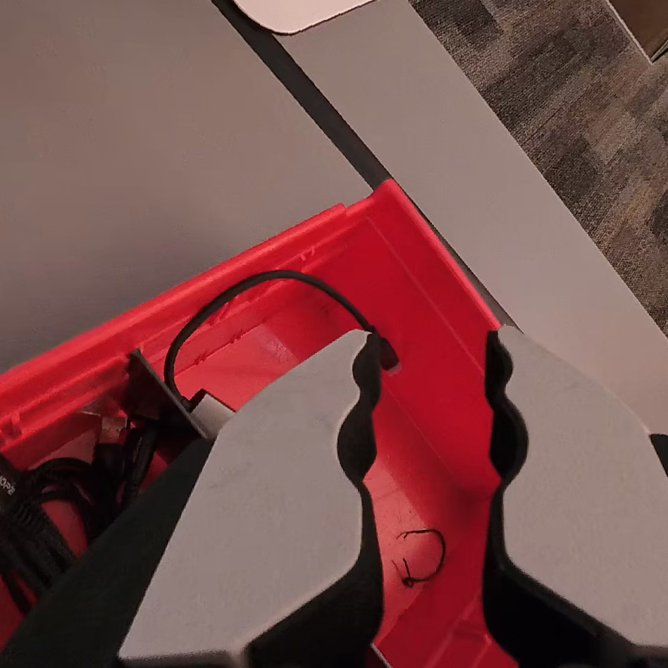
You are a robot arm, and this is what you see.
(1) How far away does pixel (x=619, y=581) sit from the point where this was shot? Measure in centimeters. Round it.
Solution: 6 cm
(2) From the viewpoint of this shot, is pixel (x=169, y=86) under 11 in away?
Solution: no
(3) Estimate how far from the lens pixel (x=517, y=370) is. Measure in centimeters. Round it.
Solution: 11 cm
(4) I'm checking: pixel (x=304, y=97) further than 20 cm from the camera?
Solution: yes
